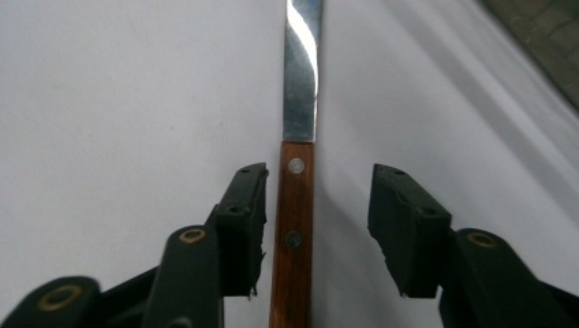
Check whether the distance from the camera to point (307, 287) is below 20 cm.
Yep
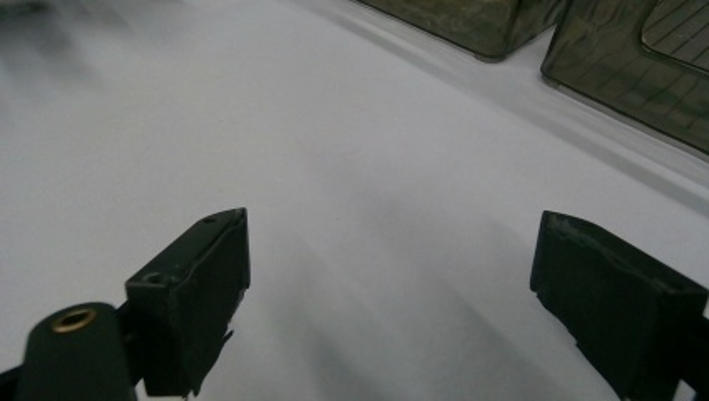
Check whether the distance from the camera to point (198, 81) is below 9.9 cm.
Nope
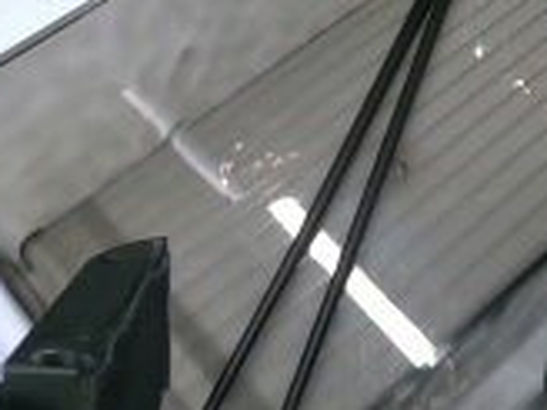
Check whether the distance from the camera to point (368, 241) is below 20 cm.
Nope
